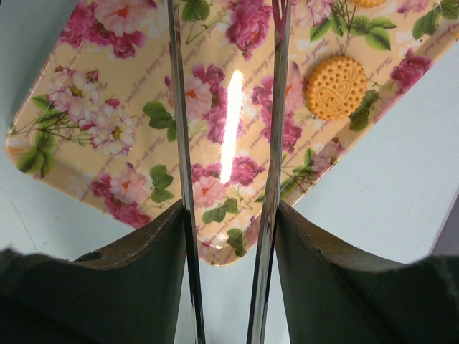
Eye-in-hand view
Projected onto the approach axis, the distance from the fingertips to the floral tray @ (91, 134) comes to 2.8 inches.
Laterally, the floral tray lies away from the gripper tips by 4.1 inches to the left.
